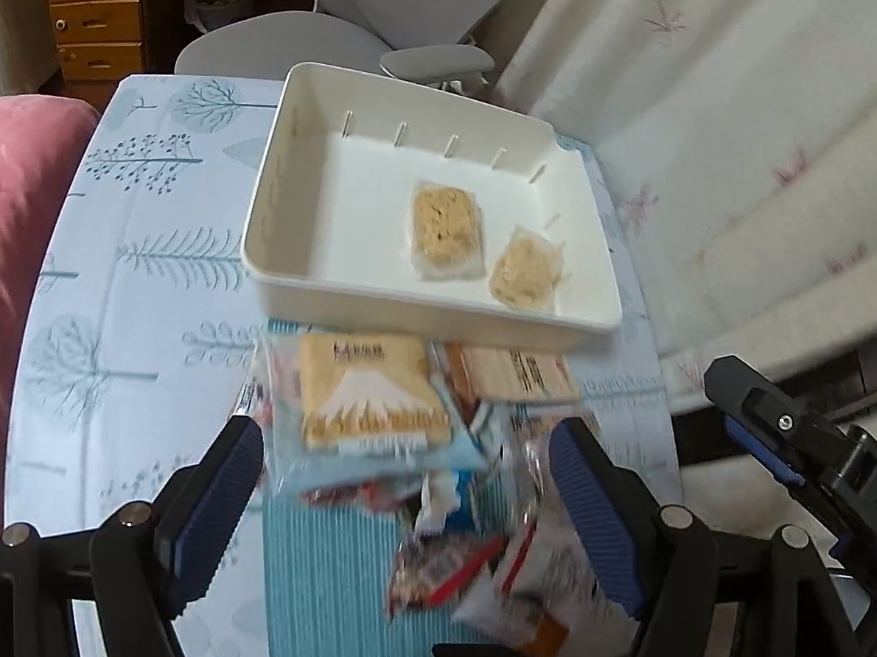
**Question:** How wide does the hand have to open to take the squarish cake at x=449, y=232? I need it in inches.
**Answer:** Around 2.9 inches across.

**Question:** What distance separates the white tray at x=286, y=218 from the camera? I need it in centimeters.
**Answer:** It's about 40.5 centimeters away.

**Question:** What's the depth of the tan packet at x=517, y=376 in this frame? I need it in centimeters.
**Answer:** It's about 38.5 centimeters away.

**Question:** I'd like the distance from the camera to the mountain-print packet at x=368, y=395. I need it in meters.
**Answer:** 0.314 meters.

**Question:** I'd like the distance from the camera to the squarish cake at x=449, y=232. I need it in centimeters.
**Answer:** It's roughly 41.9 centimeters from the lens.

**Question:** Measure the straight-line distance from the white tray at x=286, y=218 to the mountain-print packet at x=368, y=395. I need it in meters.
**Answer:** About 0.189 meters apart.

